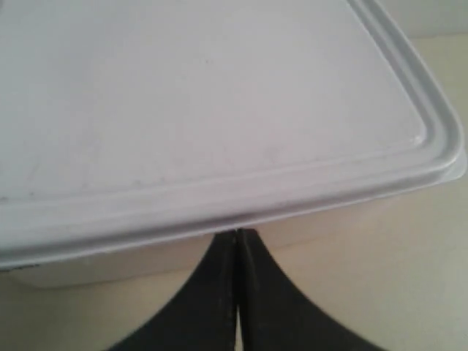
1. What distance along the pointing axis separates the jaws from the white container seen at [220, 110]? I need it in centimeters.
Roughly 2.9 cm ahead of the tips.
